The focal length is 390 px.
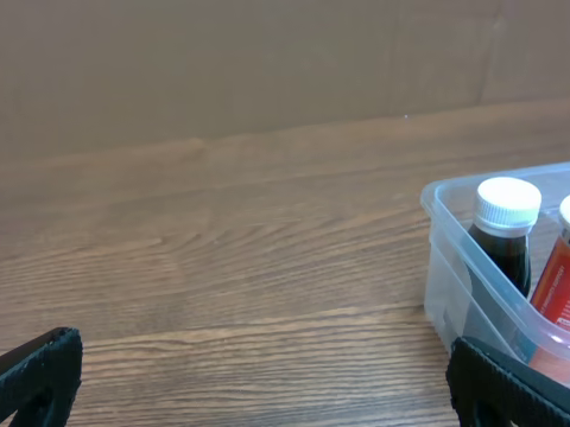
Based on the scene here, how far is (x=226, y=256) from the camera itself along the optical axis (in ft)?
1.162

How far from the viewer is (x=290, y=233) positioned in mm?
378

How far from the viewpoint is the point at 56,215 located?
434 mm

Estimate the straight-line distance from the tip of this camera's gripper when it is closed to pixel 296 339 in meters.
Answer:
0.188

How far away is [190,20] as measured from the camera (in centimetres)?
49.8

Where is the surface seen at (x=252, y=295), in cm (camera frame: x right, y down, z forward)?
(-2.7, 6.7, 31.2)

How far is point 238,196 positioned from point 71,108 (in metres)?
0.303

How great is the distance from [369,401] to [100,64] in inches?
20.49

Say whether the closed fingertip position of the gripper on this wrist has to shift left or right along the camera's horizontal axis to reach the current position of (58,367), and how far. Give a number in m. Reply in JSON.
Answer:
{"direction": "left", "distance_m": 0.044}

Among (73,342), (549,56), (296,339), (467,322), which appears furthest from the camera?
(549,56)

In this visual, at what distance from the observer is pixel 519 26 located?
56.1 cm

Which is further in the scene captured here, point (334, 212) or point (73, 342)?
point (334, 212)

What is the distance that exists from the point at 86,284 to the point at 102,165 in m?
0.254

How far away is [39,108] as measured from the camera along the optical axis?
53.5 centimetres

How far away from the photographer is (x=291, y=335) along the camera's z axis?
27.8 centimetres

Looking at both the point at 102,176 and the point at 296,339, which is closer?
the point at 296,339

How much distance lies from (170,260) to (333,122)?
357 mm

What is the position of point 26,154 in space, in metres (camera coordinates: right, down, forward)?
(-0.399, -0.091, 0.571)

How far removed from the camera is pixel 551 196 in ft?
0.858

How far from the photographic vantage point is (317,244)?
361mm

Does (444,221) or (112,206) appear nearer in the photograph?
(444,221)

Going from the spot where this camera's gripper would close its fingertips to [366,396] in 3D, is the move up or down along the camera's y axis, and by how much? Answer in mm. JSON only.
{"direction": "down", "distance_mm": 78}

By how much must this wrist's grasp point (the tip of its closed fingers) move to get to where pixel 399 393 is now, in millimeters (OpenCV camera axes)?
(76, 76, 144)

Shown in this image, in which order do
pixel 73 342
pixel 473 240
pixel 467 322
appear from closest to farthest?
1. pixel 73 342
2. pixel 473 240
3. pixel 467 322

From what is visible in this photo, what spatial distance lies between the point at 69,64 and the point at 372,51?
16.53 inches

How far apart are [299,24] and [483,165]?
296 mm

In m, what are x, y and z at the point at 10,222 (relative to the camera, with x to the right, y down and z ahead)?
(-0.320, 0.010, 0.429)
